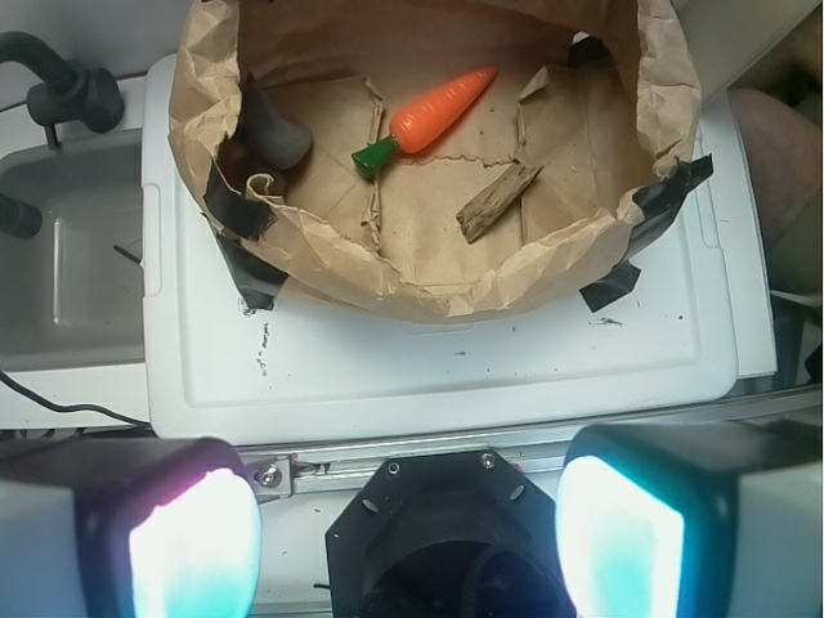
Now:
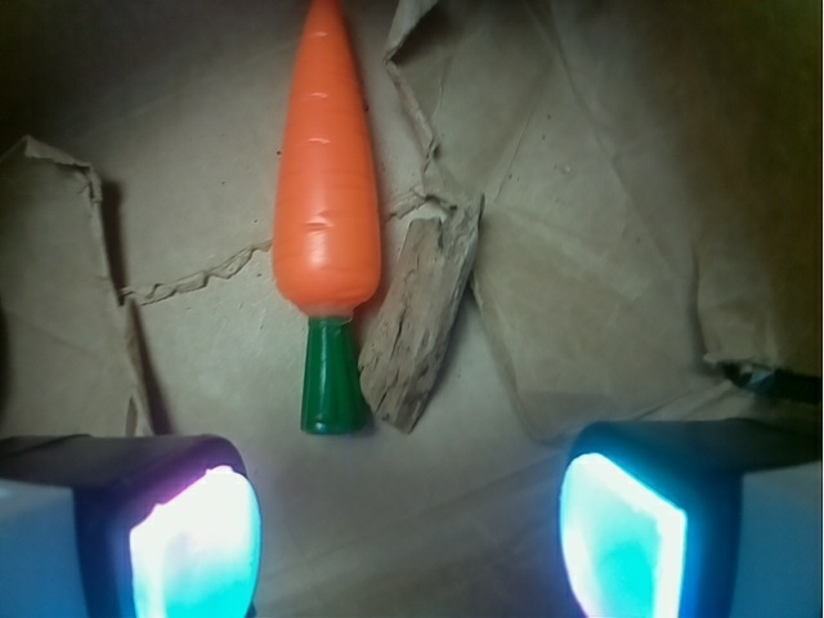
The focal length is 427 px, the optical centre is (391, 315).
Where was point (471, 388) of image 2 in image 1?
[505, 238]
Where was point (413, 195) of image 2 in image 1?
[508, 157]
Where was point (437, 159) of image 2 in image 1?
[523, 146]
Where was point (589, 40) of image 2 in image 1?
[600, 119]
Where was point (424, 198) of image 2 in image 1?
[512, 160]
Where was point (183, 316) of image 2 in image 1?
[399, 172]
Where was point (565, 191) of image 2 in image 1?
[570, 176]
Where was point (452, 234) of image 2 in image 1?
[519, 173]
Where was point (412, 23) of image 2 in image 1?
[532, 91]
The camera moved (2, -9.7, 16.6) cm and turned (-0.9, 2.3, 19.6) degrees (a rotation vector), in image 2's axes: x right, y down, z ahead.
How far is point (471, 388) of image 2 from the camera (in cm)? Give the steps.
In image 1: (505, 238)
Lens distortion: small
With the camera's turn undone = (505, 238) rotated by (0.9, -2.3, -19.6) degrees = (454, 201)
Disparity in y = 201 - 388 = -187 px
Pixels from centre = 201 - 315 = -114 px
Depth = (focal length · move down - pixels from centre · move ahead) / disparity = (427 · (-9.7) - (-114) · 16.6) / (-187) = (-4141.9 - (-1892.4)) / (-187) = -2249.5 / (-187) = 12.0 cm
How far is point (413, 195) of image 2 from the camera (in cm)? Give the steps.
In image 1: (508, 157)
Lens distortion: small
With the camera's turn undone = (508, 157) rotated by (0.9, -2.3, -19.6) degrees = (430, 123)
Disparity in y = 123 - 195 = -72 px
Pixels from centre = 123 - 315 = -192 px
Depth = (focal length · move down - pixels from centre · move ahead) / disparity = (427 · (-9.7) - (-192) · 16.6) / (-72) = (-4141.9 - (-3187.2)) / (-72) = -954.7 / (-72) = 13.3 cm
